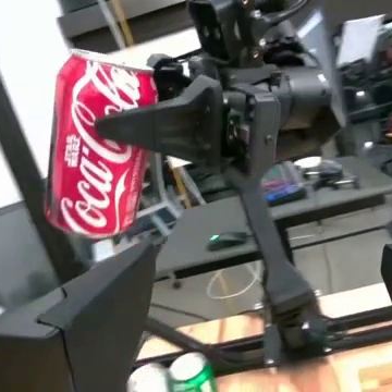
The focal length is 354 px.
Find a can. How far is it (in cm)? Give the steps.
Location: (101, 147)
Opposite edges: (80, 233), (111, 63)
Span in pixels = sqrt((111 - 80)^2 + (233 - 63)^2) = 173 px
Actual span ≈ 12.0 cm
Distance = focal length * actual span / span in pixels = 354 * 12.0 / 173 = 24.6 cm
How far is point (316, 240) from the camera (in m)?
3.08
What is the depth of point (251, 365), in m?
0.67
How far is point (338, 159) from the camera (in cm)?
137.3
